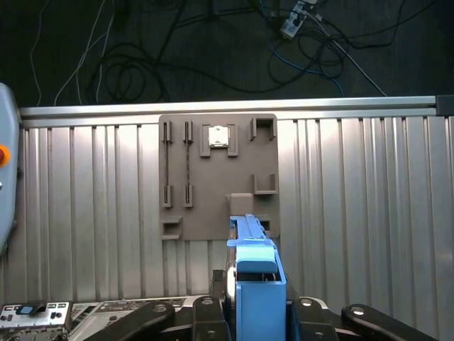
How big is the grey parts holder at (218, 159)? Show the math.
True size ≈ 21.3 cm
Edge pixels: (218, 114), (220, 238)
Size in the image = √((220 − 218)² + (238 − 114)²) = 124 px
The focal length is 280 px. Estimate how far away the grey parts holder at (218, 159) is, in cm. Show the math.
Distance from the camera = focal length × true size / size in the image = 280 × 21.3 / 124 = 48.1 cm
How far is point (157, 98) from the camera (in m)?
1.290
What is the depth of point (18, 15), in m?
1.291
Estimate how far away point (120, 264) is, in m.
0.484
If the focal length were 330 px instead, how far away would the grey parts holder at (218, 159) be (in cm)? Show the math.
Distance from the camera = focal length × true size / size in the image = 330 × 21.3 / 124 = 56.7 cm
